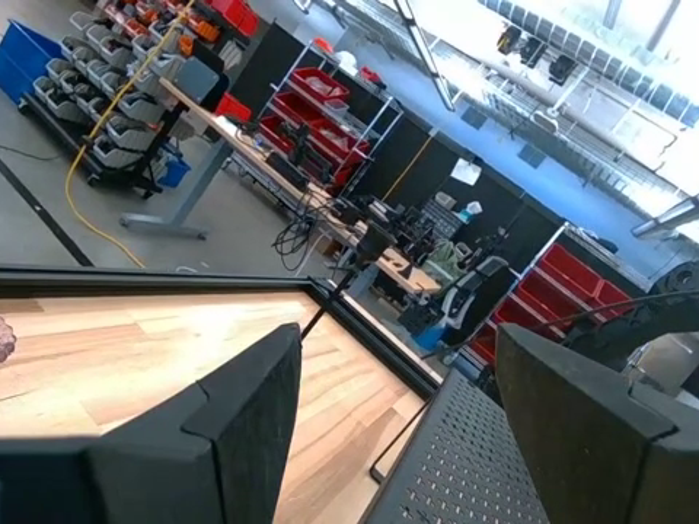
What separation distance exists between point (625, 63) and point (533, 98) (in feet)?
3.537

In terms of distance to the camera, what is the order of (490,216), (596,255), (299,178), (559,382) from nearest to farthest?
(559,382) < (299,178) < (596,255) < (490,216)

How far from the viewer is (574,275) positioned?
4.051 meters

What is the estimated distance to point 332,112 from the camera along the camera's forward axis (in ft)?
15.901

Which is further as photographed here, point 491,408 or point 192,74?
point 192,74

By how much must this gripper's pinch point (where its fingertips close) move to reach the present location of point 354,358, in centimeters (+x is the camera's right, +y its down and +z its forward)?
(-0.4, 12.7, 60.9)

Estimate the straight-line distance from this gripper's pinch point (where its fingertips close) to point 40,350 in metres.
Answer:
0.328

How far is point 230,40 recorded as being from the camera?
107.84 inches

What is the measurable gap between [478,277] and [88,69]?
2.968 m

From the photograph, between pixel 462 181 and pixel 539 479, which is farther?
pixel 462 181

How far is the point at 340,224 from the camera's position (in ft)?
7.536

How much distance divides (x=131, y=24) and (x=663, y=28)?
3.428 metres

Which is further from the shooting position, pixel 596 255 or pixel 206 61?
pixel 596 255

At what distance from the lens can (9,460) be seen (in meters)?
0.035

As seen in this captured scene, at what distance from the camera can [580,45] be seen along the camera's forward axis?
3506 mm

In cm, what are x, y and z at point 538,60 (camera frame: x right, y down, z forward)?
(164.7, -176.0, 407.3)

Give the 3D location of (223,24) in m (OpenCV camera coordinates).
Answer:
(-0.700, -1.327, 2.639)

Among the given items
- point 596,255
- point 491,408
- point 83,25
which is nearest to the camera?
point 491,408

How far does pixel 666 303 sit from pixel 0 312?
68.4 cm

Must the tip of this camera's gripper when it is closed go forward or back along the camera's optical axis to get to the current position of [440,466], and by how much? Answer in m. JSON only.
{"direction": "forward", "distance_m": 0.150}

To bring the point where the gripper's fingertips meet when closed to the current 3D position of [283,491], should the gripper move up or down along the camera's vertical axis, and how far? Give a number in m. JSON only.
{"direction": "down", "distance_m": 0.163}

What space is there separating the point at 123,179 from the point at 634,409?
3.392 m

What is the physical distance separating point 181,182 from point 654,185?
398.8 centimetres

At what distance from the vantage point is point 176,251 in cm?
287.7

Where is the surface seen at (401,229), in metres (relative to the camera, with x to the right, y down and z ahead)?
(0.305, -0.192, 2.770)

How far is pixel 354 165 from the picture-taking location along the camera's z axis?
190.38 inches

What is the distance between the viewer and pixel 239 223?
4124 millimetres
